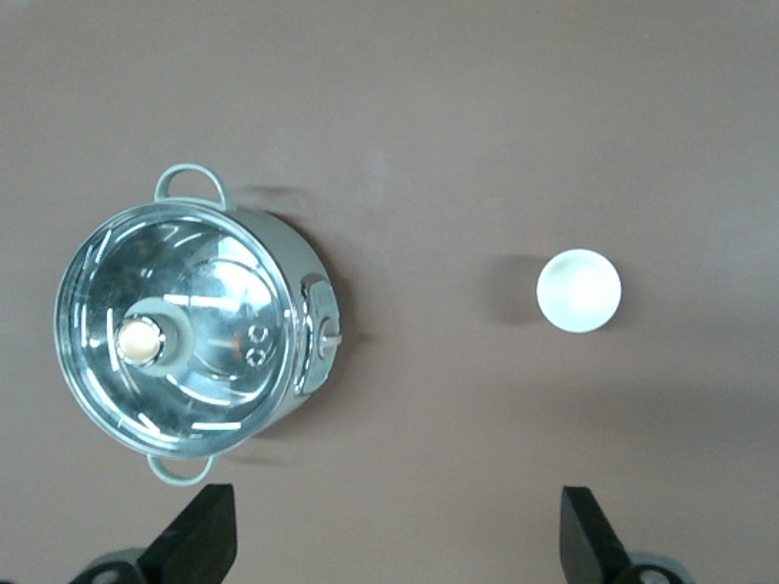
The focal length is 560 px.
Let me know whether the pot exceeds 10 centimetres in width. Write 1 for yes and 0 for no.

1

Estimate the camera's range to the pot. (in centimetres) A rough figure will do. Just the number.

48

